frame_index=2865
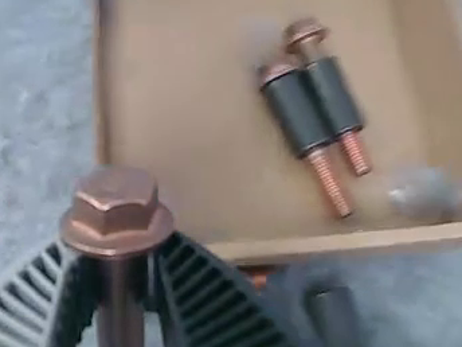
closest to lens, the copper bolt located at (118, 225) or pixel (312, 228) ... The copper bolt located at (118, 225)
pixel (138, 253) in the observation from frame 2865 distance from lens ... 0.106 m
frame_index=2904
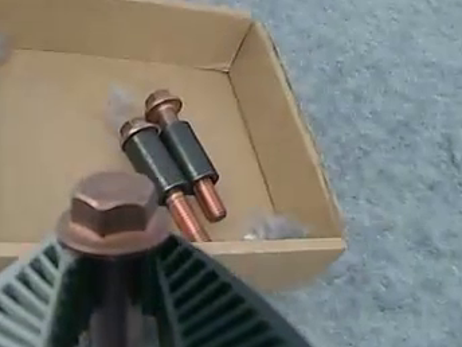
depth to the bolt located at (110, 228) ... 0.106 m
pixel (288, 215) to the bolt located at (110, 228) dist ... 0.202 m
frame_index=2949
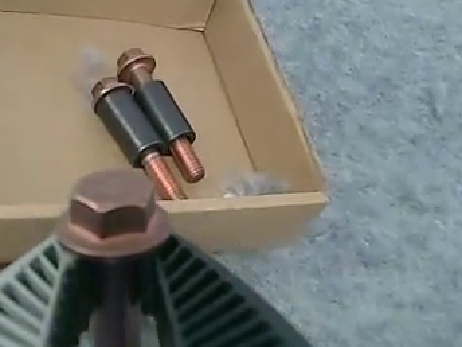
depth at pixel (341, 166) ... 0.319 m
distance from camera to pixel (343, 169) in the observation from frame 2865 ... 0.266 m
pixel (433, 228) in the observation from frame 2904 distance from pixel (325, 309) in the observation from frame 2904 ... 0.095 m
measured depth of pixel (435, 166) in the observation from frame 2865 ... 0.276 m
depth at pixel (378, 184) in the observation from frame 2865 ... 0.269 m
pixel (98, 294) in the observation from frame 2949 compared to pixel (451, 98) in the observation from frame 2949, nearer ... Pixel (98, 294) in the observation from frame 2949
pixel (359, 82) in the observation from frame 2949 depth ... 0.373 m
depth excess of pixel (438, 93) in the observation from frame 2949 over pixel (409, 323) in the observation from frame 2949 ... 0.126 m
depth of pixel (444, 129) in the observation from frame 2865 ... 0.276 m
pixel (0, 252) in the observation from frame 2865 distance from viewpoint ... 0.233 m
